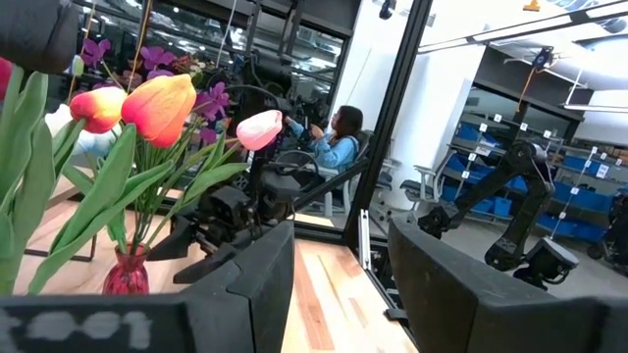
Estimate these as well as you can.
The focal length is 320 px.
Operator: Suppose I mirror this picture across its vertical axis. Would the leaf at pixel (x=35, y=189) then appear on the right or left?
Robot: right
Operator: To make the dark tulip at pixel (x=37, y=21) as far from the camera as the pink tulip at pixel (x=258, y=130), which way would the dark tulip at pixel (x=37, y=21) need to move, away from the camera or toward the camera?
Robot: away from the camera
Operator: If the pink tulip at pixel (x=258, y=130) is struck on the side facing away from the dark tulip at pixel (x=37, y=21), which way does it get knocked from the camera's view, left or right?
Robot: left
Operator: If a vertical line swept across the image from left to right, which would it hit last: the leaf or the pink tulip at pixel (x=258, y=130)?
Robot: the pink tulip
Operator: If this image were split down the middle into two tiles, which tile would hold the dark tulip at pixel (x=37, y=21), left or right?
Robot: left
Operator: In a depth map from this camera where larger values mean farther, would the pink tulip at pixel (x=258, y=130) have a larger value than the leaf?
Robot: yes
